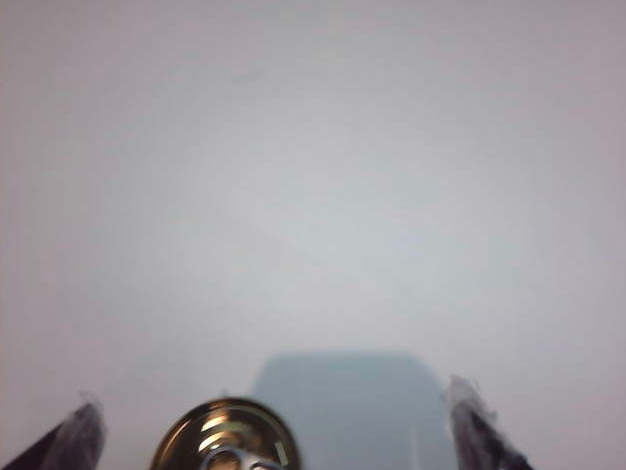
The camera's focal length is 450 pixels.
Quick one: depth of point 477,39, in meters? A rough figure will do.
0.30
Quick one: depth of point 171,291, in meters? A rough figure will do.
0.23
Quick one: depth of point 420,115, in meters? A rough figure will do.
0.28
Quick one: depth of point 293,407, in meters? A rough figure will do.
0.21
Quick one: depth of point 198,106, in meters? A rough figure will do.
0.29
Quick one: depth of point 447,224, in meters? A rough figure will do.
0.24
